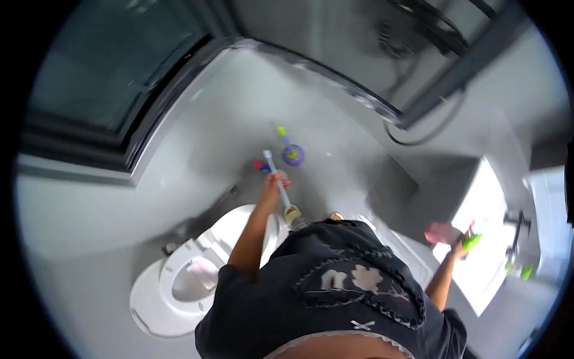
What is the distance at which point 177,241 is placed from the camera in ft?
3.086

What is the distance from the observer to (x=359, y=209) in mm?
1343

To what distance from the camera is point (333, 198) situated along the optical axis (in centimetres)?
136.8

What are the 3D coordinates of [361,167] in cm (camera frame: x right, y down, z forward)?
(45.8, -10.1, 130.5)

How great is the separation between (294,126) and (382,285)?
4.064 ft

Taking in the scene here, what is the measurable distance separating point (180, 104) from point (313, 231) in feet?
2.104

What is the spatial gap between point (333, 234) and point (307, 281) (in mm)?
162

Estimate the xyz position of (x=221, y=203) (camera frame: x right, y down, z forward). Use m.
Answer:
(-0.586, 0.175, 1.300)

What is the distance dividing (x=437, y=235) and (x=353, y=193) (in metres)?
0.827

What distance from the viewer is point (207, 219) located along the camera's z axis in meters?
1.164

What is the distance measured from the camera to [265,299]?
18.4 centimetres

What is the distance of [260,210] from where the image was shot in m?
0.456

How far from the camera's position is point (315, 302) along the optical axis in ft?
0.591

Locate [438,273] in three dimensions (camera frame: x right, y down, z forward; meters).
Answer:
(0.415, 0.274, 0.376)

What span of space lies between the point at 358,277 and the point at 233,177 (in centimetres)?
122.5

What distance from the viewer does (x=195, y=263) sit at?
82.9 cm

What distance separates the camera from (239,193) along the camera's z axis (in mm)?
1430

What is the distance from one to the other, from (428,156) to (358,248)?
761mm
